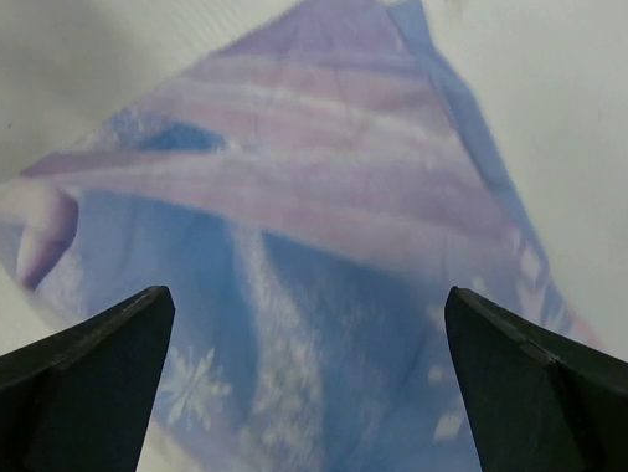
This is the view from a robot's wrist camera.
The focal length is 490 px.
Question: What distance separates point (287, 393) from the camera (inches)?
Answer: Maybe 11.3 inches.

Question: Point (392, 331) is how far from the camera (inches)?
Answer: The camera is 11.2 inches from point (392, 331).

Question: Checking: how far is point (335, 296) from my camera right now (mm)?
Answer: Depth: 285 millimeters.

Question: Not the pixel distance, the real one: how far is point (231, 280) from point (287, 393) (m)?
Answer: I get 0.074 meters.

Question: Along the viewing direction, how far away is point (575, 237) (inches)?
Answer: It's 11.0 inches away.

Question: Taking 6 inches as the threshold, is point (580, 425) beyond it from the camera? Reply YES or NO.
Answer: NO

